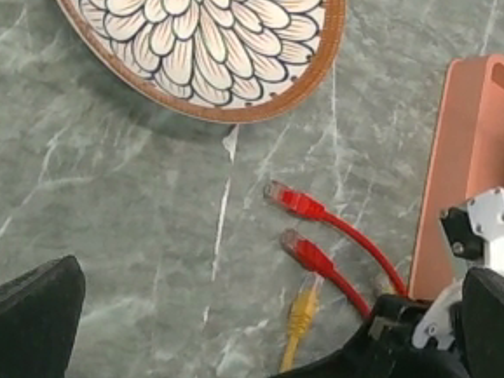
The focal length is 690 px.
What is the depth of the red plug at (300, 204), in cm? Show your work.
Physical size ~ 4.6 cm
Edges: (265, 187), (325, 216)
Apparent size = sqrt((325 - 265)**2 + (216 - 187)**2) = 67 px
Distance = focal length * physical size / apparent size = 690 * 4.6 / 67 = 47.4 cm
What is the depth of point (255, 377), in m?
0.41
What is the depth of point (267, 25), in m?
0.44
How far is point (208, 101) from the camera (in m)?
0.38
